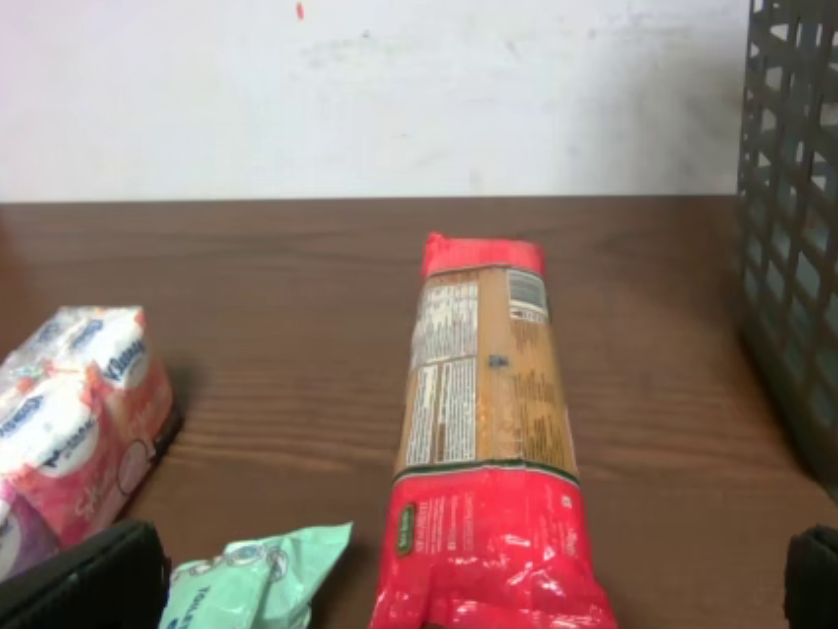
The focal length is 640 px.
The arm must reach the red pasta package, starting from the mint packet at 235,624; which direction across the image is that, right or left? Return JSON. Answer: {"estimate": "right"}
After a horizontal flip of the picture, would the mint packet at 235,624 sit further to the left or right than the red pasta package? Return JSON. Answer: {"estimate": "right"}
